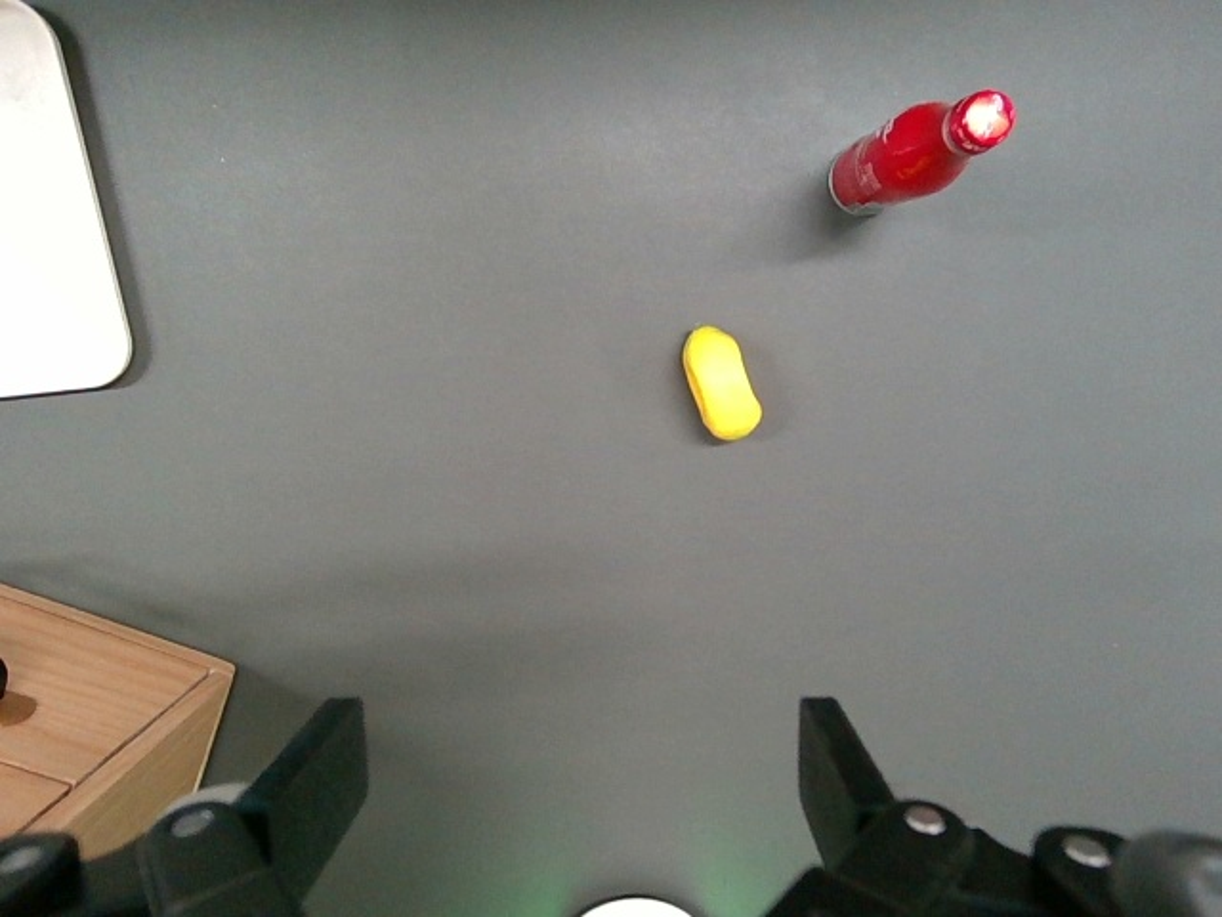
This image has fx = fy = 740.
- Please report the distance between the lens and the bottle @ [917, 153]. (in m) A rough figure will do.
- It's roughly 0.41 m from the lens.
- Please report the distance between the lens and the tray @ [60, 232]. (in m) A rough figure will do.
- It's roughly 0.53 m from the lens.
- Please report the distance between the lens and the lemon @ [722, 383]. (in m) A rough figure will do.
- It's roughly 0.53 m from the lens.
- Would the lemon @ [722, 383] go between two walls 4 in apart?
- Yes
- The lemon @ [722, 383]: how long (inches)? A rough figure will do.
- It's about 3 in long.
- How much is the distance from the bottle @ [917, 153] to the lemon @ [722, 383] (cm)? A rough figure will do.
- Just about 19 cm.
